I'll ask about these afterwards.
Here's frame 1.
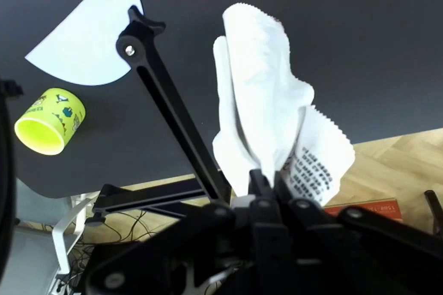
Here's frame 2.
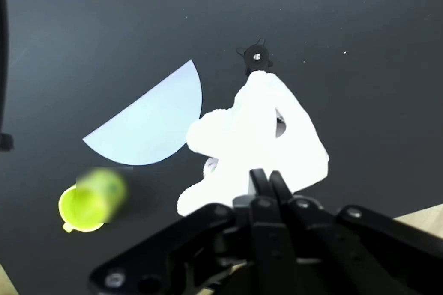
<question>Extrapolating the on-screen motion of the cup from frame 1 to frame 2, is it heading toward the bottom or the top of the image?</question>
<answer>The bottom</answer>
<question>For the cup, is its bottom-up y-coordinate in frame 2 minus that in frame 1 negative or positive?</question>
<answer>Negative</answer>
